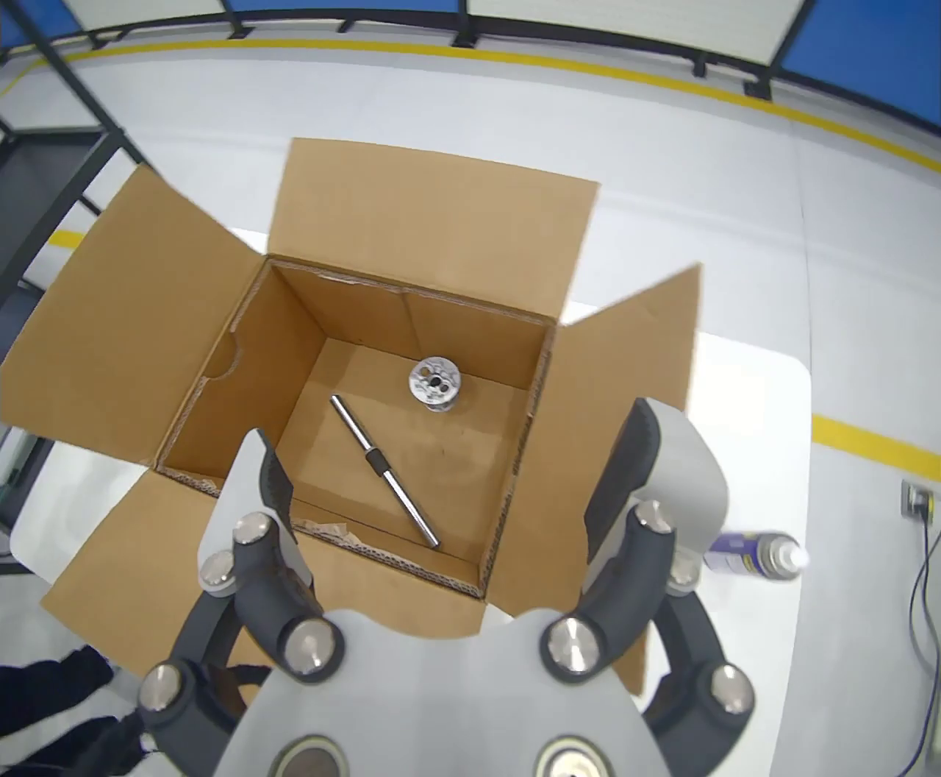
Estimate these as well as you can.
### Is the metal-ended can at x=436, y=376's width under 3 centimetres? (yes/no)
no

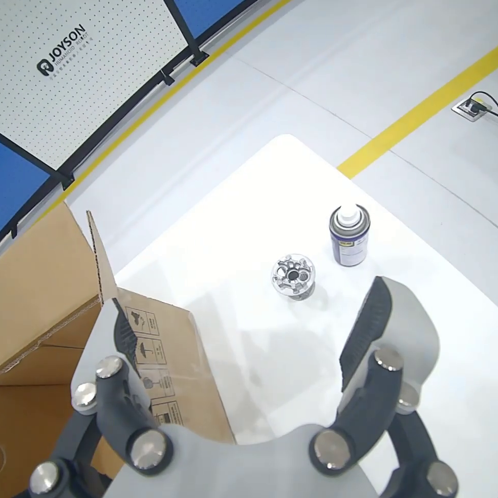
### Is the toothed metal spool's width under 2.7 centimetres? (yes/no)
no

